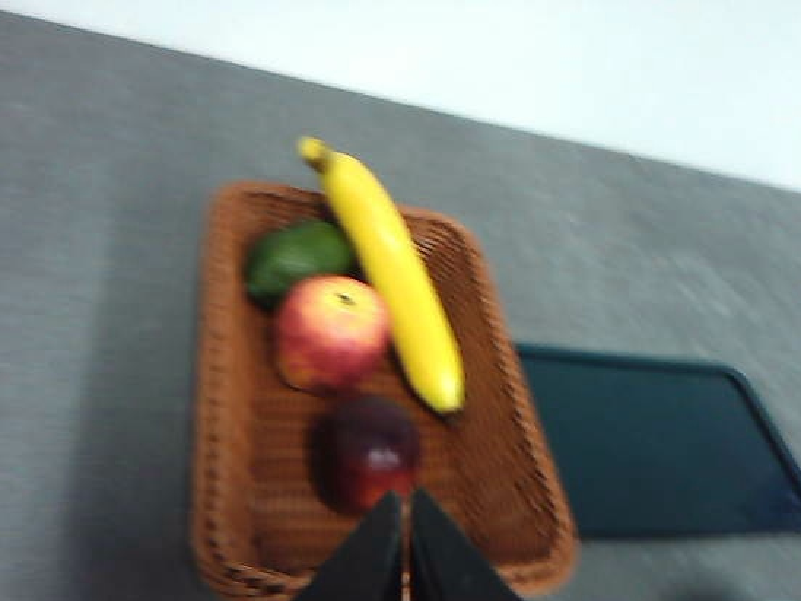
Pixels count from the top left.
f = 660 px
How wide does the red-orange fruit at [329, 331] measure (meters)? I'd put it at 0.068m.
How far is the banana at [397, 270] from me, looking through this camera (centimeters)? Approximately 43.8cm.
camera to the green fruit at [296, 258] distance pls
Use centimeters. 42.5cm or so.
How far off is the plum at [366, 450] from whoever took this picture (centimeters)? About 34.2cm from the camera.
